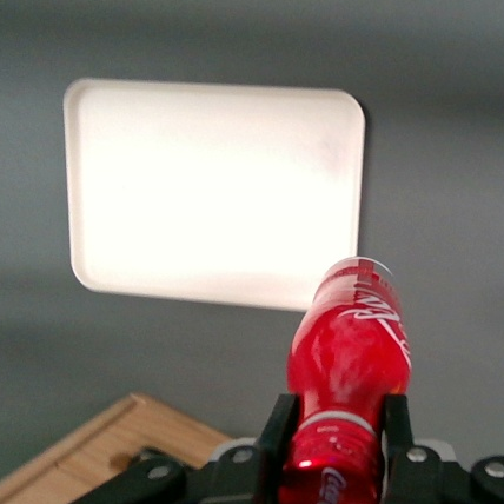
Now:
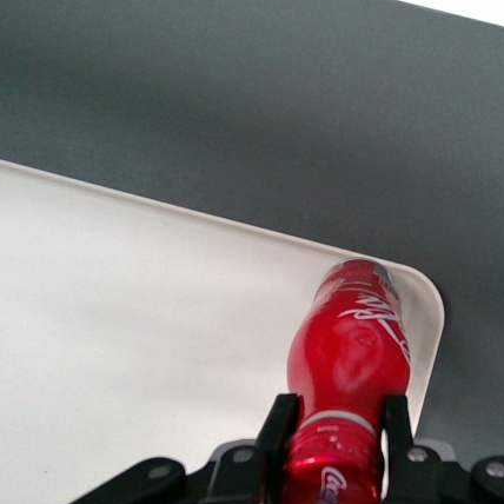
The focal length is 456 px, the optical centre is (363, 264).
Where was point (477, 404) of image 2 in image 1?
[391, 165]
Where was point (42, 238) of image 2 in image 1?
[130, 122]
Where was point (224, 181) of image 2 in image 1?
[222, 65]
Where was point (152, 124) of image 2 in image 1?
[172, 38]
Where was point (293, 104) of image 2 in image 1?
[251, 6]
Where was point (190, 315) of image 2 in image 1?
[222, 148]
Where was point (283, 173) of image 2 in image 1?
[254, 52]
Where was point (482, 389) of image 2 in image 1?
[393, 155]
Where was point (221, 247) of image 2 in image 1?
[230, 105]
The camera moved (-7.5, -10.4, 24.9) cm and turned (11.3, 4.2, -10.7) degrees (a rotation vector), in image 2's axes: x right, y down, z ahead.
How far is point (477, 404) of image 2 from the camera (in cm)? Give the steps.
Same point in image 1: (391, 165)
Lens distortion: small
Corrected for the turn = (391, 165) rotated by (-11.3, -4.2, 10.7) degrees = (367, 260)
Parallax in y = 260 - 404 = -144 px
Pixels from centre = 260 - 264 = -4 px
Depth = (focal length * move down - pixels from centre * move ahead) / parallax = (456 * (-10.4) - (-4) * 24.9) / (-144) = (-4742.4 - (-99.6)) / (-144) = -4642.8 / (-144) = 32.2 cm
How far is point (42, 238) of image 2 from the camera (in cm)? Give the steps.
Same point in image 1: (130, 122)
Lens distortion: small
Corrected for the turn = (130, 122) rotated by (-11.3, -4.2, 10.7) degrees = (122, 169)
Parallax in x = 122 - 42 = 80 px
Pixels from centre = 122 - 363 = -241 px
Depth = (focal length * move right - pixels from centre * move ahead) / parallax = (456 * (-7.5) - (-241) * 24.9) / 80 = (-3420 - (-6000.9)) / 80 = 2580.9 / 80 = 32.3 cm
